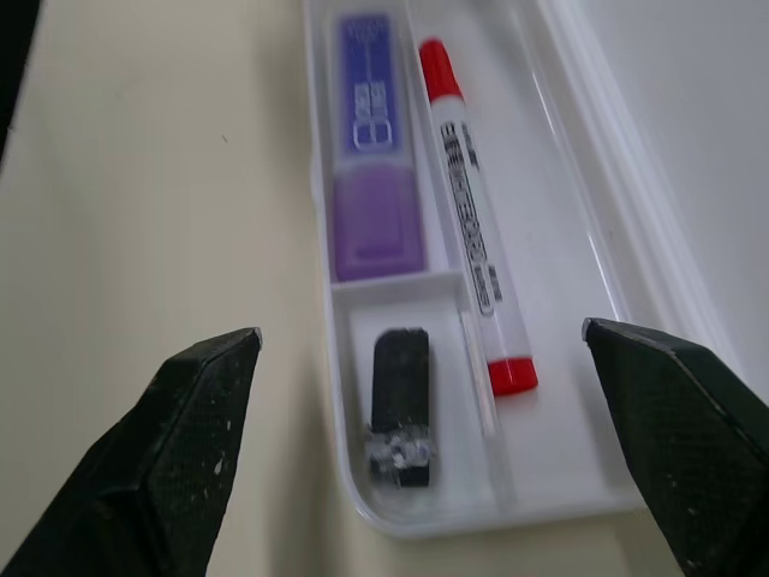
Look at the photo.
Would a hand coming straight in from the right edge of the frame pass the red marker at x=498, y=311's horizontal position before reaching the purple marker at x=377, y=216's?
yes
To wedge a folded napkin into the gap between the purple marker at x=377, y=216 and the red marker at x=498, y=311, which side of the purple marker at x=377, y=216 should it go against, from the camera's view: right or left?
right
